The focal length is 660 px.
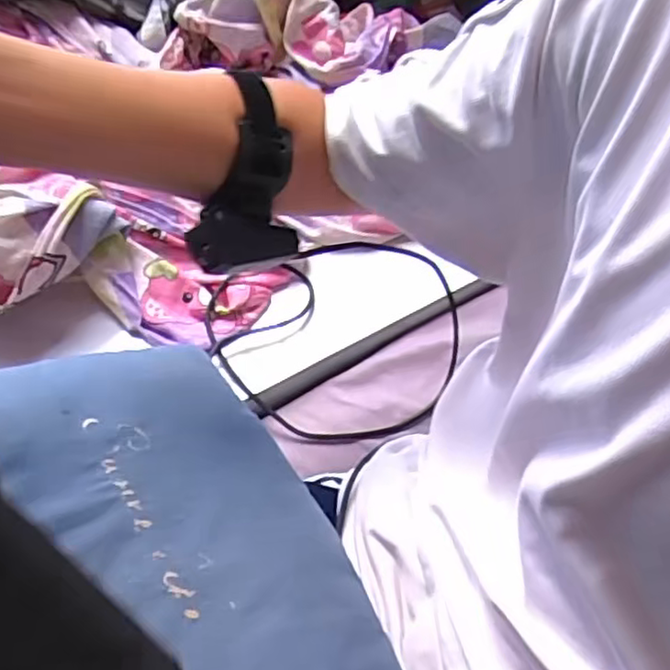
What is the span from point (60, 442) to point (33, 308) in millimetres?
294

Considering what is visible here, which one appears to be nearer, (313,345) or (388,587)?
(388,587)

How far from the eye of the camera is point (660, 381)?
0.224 meters

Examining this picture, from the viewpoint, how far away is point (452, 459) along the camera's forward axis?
448 mm

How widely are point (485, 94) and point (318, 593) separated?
275 millimetres

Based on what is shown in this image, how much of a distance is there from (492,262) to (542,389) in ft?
0.377

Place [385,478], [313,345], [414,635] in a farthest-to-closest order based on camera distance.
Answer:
[313,345], [385,478], [414,635]

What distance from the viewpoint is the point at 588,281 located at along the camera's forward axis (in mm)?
254

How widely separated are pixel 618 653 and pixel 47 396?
335 mm

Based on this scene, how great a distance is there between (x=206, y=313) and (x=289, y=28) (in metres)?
0.336

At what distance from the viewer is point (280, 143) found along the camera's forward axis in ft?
1.270

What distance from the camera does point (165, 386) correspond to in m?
0.436

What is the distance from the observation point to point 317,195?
0.428 metres

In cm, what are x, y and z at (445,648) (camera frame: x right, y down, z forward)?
(6.5, 18.5, 39.2)

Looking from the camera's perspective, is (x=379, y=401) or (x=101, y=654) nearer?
(x=101, y=654)

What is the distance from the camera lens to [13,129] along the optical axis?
30.5 cm

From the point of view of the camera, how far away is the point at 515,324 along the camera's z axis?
0.418m

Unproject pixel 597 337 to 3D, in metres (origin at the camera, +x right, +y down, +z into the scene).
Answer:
(0.101, 0.001, 0.254)

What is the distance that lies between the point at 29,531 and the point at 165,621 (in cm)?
15.0

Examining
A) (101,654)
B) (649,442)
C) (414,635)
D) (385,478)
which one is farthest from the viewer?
(385,478)

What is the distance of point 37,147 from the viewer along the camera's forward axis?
1.046ft

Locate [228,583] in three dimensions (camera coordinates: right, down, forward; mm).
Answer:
(-56, 131, 351)

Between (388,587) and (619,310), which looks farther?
(388,587)
